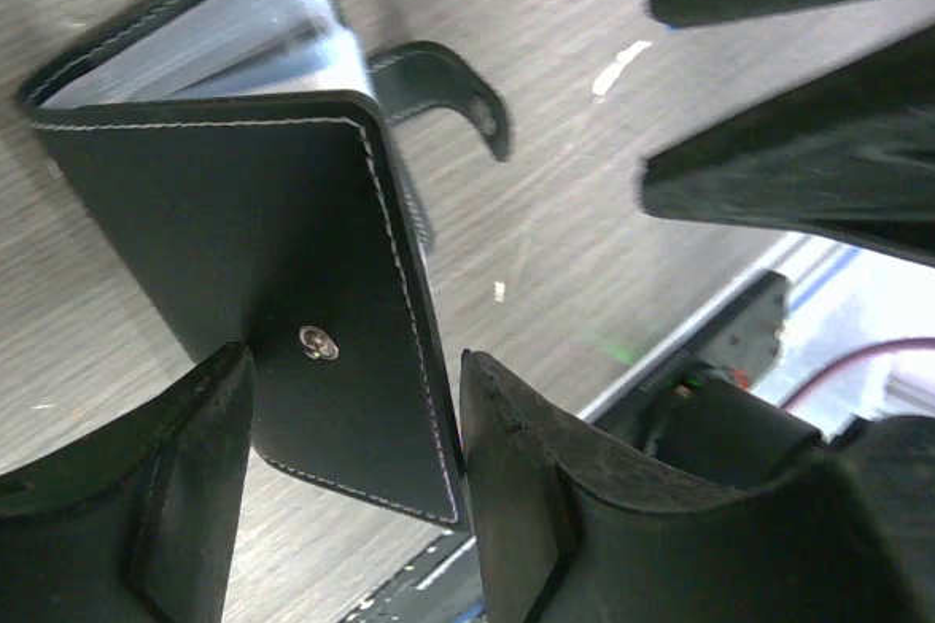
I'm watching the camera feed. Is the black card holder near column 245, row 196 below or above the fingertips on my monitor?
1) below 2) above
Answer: 2
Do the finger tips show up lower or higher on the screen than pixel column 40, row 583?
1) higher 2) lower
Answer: 1
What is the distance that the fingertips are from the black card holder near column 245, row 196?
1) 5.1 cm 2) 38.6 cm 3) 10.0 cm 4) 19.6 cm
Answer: 1
